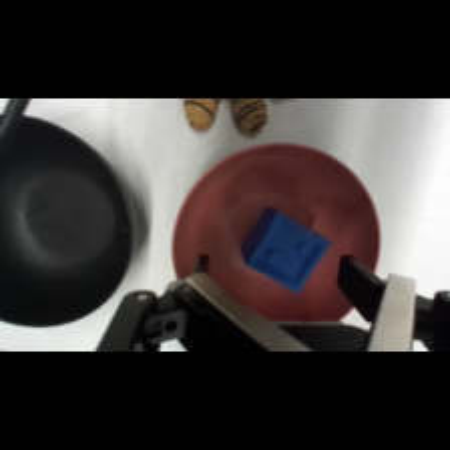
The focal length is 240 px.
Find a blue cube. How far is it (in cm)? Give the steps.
Pixel: (278, 248)
Opposite edges: (270, 275), (298, 224)
Span in the image = √((298 − 270)² + (275 − 224)²) = 58 px
Real span ≈ 5.0 cm
Depth = focal length × real span / span in the image = 240 × 5.0 / 58 = 20.7 cm
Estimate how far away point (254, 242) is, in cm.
21.9
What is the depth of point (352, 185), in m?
0.20
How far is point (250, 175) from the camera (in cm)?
23.4
